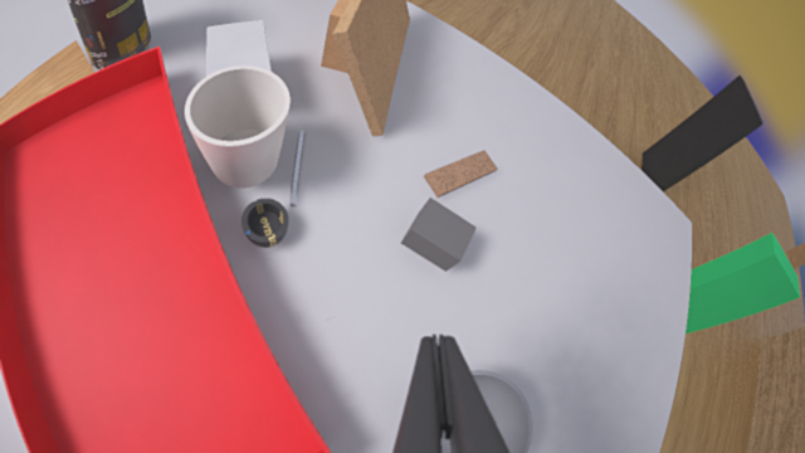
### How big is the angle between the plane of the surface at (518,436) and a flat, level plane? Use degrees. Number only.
74

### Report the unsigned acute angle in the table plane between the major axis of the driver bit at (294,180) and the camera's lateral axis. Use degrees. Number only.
88

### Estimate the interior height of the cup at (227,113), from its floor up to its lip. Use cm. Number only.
6

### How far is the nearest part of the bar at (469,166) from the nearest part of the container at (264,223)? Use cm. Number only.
11

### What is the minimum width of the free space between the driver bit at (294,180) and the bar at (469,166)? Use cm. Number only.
9

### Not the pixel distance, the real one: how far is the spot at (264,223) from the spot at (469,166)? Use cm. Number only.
17

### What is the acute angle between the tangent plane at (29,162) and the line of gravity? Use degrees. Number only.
90

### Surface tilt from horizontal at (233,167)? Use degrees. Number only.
83

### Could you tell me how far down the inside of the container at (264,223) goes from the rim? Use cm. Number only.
1

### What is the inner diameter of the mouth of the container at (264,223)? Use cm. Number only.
2

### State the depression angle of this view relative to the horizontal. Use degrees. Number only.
61

